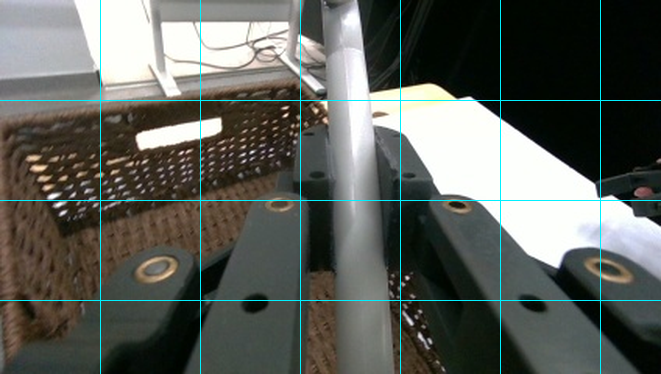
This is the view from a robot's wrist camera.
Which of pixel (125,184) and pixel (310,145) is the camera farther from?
Pixel (125,184)

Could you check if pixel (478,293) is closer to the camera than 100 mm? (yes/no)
Yes

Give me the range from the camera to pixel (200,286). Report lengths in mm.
Approx. 66 mm

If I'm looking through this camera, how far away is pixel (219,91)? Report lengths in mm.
Approx. 328 mm

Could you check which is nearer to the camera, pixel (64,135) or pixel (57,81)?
Pixel (64,135)

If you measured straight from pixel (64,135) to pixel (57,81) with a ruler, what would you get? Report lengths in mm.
Approx. 312 mm

